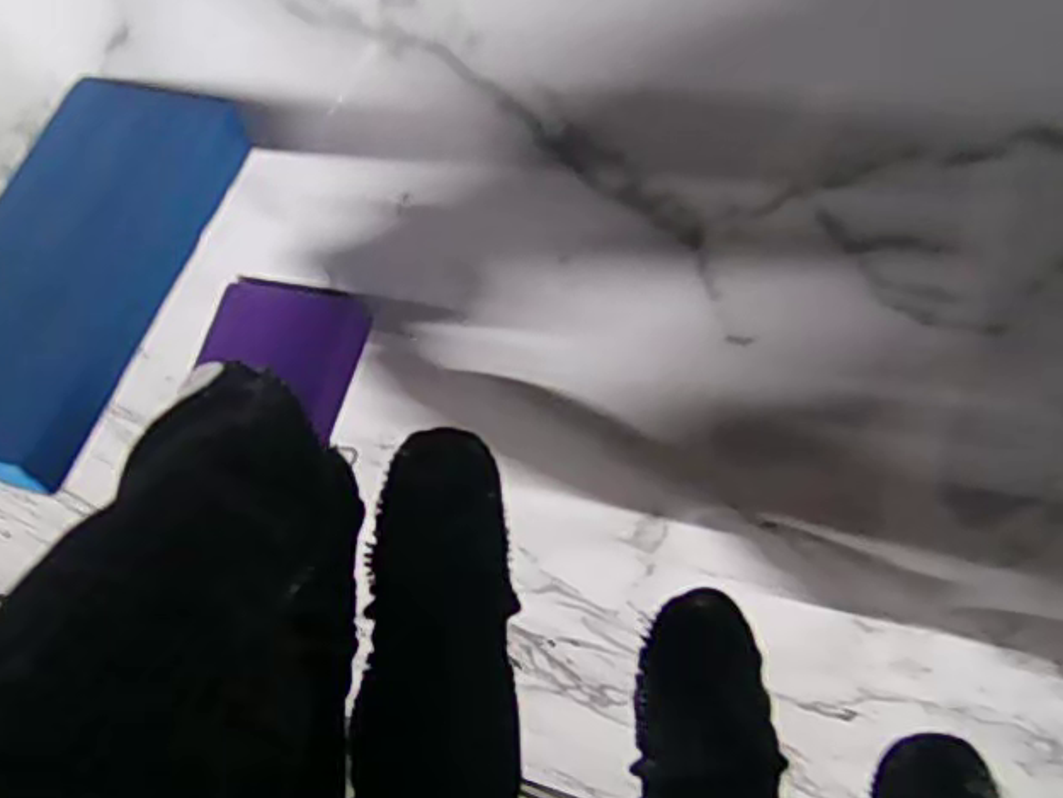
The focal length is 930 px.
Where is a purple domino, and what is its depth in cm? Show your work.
Location: (288, 329)
Edge pixels: (215, 317), (352, 372)
Span in the image = √((352 − 215)² + (372 − 317)²) = 148 px
Real span ≈ 1.9 cm
Distance = focal length × real span / span in the image = 930 × 1.9 / 148 = 11.9 cm
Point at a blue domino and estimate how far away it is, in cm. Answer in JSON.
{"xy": [16, 351], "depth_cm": 8.6}
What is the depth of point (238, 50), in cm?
8.6
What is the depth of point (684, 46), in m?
0.069
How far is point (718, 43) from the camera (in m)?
0.068
